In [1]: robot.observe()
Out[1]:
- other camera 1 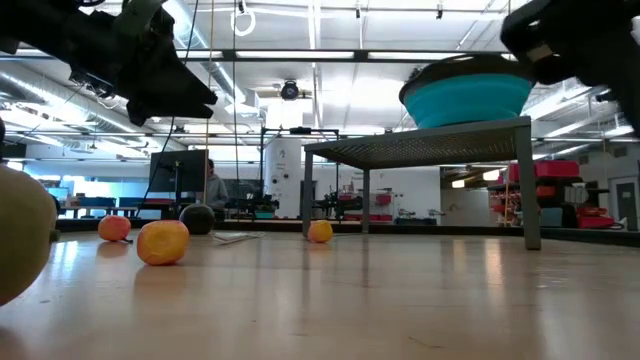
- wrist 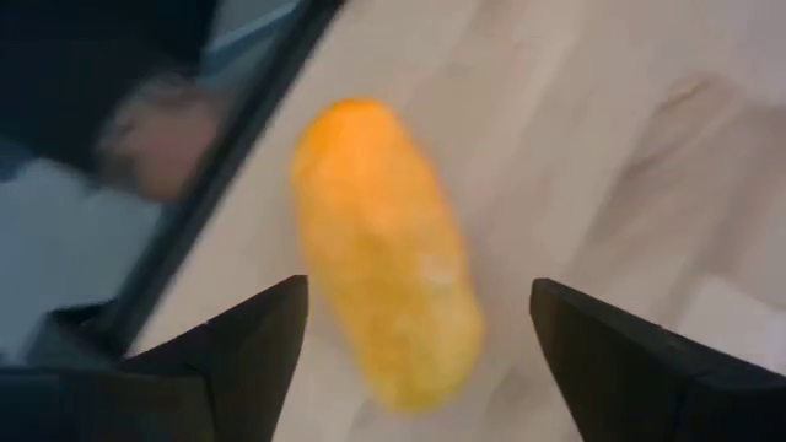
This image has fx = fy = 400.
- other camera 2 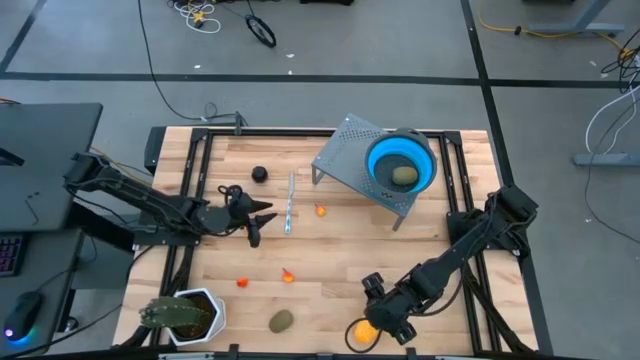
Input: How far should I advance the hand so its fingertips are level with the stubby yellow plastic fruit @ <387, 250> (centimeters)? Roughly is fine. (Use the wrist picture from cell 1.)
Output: 3 centimeters.
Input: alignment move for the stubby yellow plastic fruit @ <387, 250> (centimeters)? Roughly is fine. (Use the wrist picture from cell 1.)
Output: 1 centimeter to the left, 0 centimeters up.
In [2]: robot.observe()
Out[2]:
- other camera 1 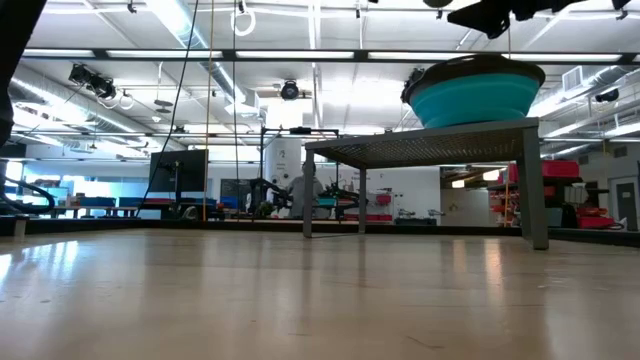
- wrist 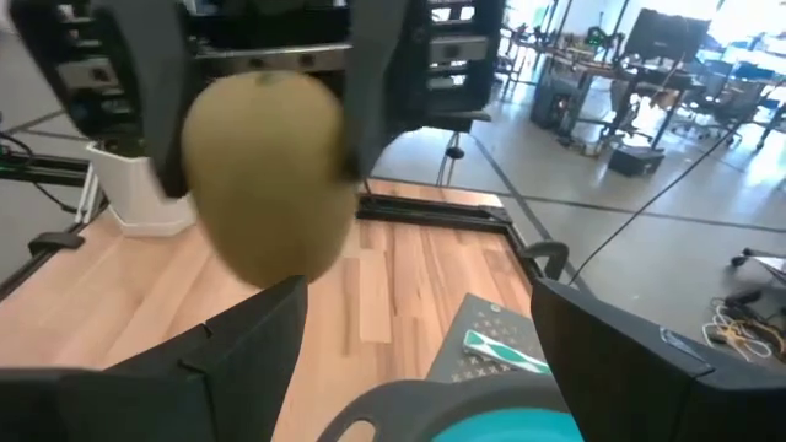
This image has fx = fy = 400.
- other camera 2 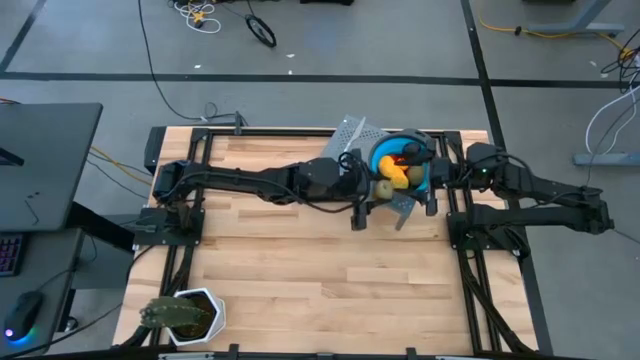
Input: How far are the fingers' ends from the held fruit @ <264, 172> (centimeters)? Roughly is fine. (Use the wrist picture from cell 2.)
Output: 5 centimeters.
